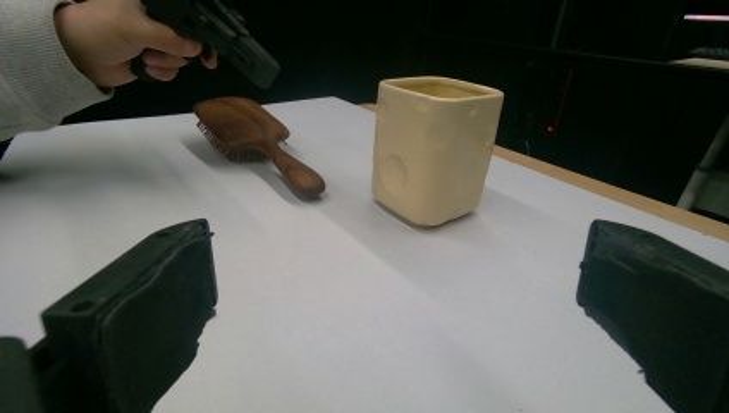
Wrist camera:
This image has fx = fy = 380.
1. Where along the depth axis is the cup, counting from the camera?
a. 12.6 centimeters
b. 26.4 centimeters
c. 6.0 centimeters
b.
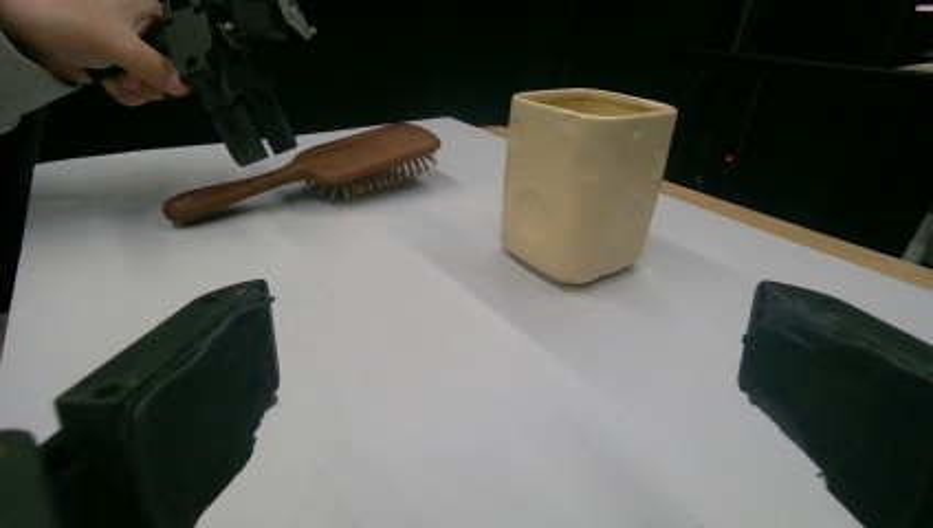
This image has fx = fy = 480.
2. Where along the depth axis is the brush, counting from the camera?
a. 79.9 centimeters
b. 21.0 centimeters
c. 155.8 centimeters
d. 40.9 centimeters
d.
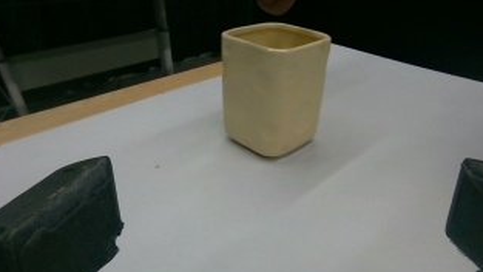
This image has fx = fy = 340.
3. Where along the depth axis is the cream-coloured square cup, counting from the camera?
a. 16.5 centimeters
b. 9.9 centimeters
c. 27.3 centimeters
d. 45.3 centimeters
c.
